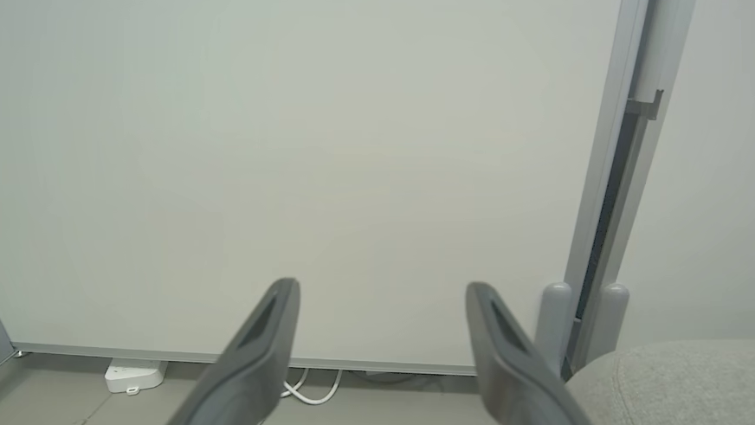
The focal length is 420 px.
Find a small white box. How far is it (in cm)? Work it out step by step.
Position in the image: (133, 375)
Endpoints: (105, 375), (163, 378)
Apparent span = √((163 − 105)² + (378 − 375)²) = 58 px
Physical span ≈ 9.9 cm
Distance = focal length × physical span / apparent span = 420 × 9.9 / 58 = 71.7 cm
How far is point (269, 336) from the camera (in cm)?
8.7
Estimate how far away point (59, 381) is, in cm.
77.8
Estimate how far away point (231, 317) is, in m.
0.685
